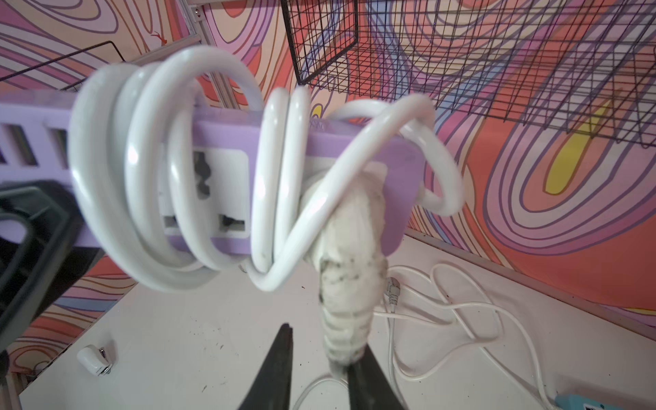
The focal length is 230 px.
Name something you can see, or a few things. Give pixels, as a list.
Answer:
- plug [346, 284]
- cord [149, 185]

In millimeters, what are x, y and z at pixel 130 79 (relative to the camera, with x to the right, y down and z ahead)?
(-57, -36, 70)

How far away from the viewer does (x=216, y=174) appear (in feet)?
0.258

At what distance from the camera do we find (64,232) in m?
0.085

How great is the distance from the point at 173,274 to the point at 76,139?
4.6 cm

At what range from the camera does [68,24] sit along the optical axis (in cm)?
40.1

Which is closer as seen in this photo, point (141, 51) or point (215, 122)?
point (215, 122)

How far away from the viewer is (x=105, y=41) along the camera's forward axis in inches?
17.46

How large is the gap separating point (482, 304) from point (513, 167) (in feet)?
0.762

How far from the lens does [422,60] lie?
1.186 ft

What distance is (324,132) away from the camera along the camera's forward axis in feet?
0.241

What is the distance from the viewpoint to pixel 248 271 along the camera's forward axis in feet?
0.285

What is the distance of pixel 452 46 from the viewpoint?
0.330 metres

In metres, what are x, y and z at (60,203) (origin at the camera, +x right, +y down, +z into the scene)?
(-0.090, 0.000, 0.081)

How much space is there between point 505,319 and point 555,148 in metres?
0.285

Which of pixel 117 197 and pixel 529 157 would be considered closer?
pixel 117 197

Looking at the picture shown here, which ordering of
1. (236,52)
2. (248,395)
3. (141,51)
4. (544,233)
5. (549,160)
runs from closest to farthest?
(248,395)
(549,160)
(544,233)
(141,51)
(236,52)

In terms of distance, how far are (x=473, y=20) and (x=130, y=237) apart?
42.1 cm
